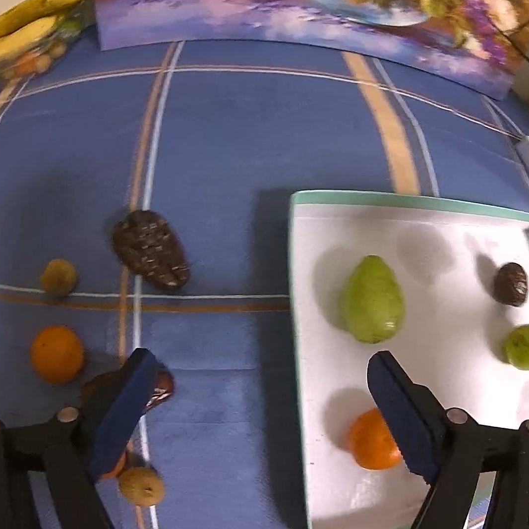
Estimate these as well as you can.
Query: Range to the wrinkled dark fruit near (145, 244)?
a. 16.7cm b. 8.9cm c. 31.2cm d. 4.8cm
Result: a
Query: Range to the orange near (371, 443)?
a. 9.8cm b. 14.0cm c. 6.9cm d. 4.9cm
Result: b
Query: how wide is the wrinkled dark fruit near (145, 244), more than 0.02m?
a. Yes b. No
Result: a
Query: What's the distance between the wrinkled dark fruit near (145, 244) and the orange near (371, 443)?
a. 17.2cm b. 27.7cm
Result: a
